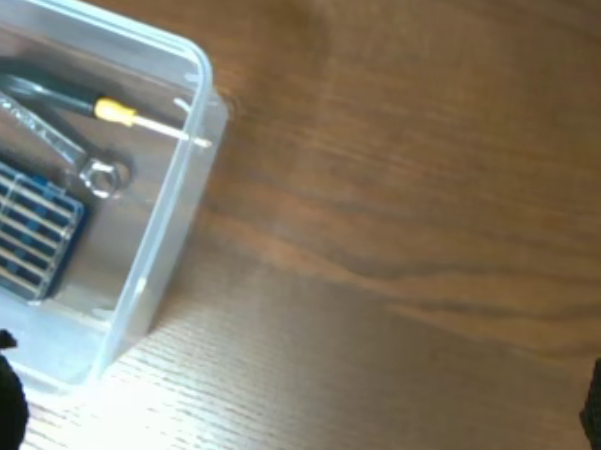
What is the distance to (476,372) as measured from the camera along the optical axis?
357 mm

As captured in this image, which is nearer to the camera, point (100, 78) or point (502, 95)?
point (502, 95)

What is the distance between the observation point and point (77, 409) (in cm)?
38.1

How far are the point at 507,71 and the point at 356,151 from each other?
10.5cm

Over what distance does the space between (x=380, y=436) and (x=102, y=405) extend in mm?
174

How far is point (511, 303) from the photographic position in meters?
0.355

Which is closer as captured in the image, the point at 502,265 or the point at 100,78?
the point at 502,265

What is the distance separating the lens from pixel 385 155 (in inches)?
14.30

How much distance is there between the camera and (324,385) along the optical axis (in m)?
0.366

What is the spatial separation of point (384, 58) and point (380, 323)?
164 millimetres

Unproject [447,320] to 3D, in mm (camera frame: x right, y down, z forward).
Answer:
(89, 57, 359)

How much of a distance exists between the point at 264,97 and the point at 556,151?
0.182m

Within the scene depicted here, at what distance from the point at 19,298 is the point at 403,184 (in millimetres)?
256

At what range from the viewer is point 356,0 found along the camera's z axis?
1.198ft

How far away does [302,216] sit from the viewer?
1.207 feet

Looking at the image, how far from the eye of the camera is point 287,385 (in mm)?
368

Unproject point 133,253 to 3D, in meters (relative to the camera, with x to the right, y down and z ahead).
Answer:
(-0.106, 0.017, 0.377)

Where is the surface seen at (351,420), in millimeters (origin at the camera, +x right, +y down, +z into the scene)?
(31, 117, 364)

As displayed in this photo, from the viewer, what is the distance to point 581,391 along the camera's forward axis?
0.351 m

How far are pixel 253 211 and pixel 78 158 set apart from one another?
0.392ft
